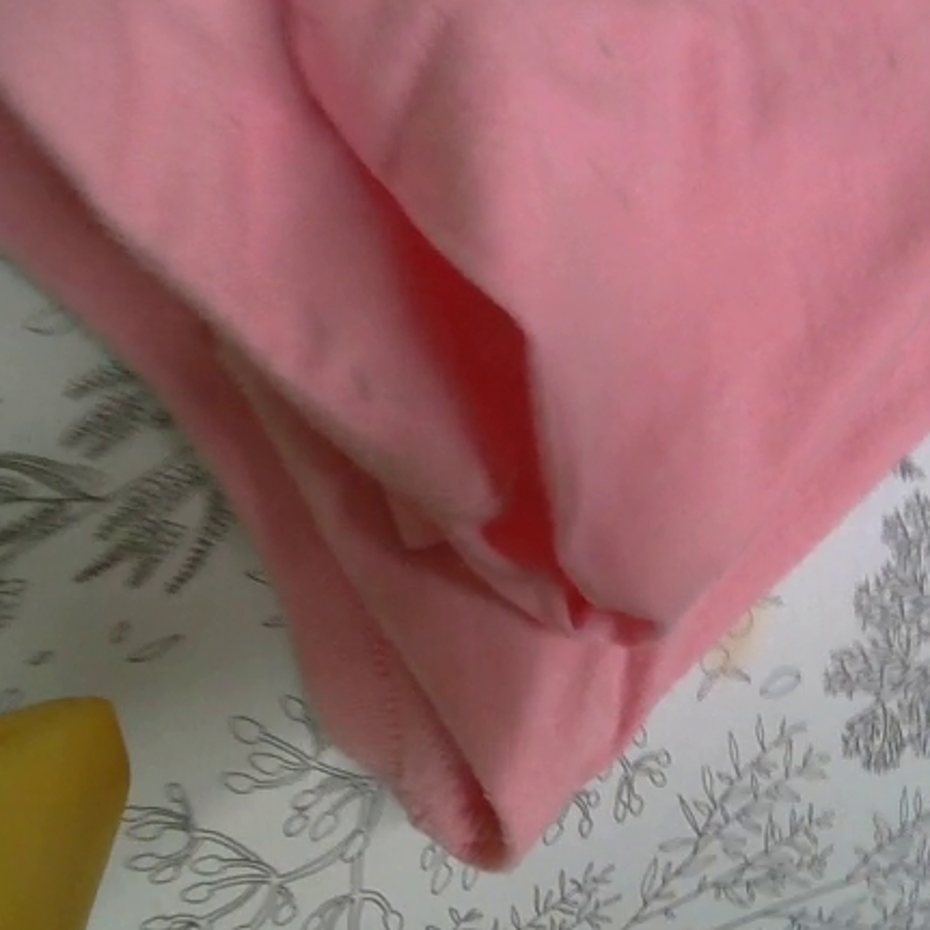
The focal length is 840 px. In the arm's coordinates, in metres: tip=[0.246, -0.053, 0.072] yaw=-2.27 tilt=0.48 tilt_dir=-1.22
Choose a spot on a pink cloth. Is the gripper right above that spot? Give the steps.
Pink cloth: pixel (544, 249)
Where the gripper would land: (465, 628)
Gap right in the image ≈ 0.006 m
Gap up in the image ≈ 0.056 m
Image right, in the arm's axes = (cos(yaw), sin(yaw)) = (cos(-2.27), sin(-2.27)) = (-0.644, -0.765)
Image up, in the arm's axes = (-sin(yaw), cos(yaw)) = (0.765, -0.644)
Move = gap right × image right + gap up × image up = 0.006 × (-0.644, -0.765) + 0.056 × (0.765, -0.644) = (0.039, -0.041) m
New position = tip + move = (0.246, -0.053) + (0.039, -0.041) = (0.285, -0.094) m
Distance to move = √(0.039² + (-0.041)²) = 0.057 m
Lined up (within 0.02 m)? 0.057 ≥ 0.02, so no
